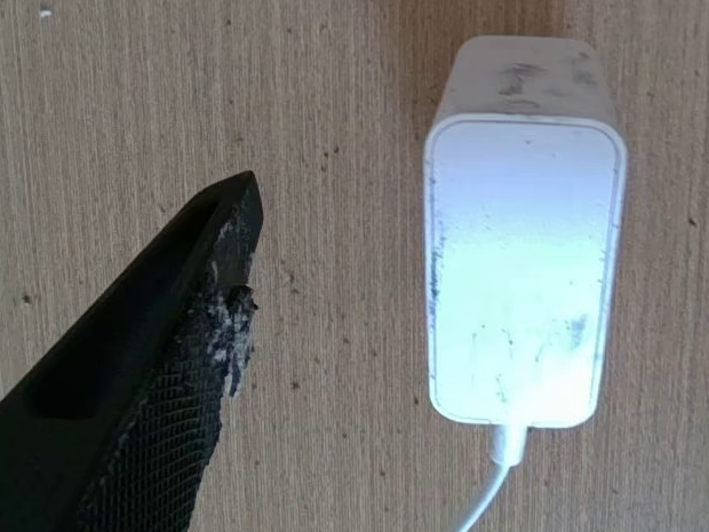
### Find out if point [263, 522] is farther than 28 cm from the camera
no

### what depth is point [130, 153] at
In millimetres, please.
186

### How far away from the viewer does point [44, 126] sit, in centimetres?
19.0

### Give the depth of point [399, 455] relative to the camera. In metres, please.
0.184

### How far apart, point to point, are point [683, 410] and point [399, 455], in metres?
0.069

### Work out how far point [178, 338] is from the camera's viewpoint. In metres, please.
0.086

